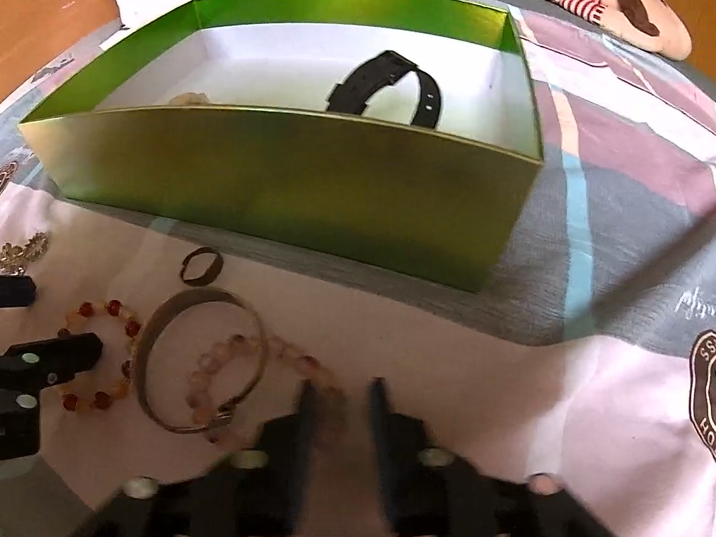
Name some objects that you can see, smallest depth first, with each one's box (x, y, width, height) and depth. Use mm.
red and yellow bead bracelet: [58, 300, 84, 112]; 124 mm
black watch: [326, 50, 116, 79]; 132 mm
metal ring: [179, 247, 45, 40]; 157 mm

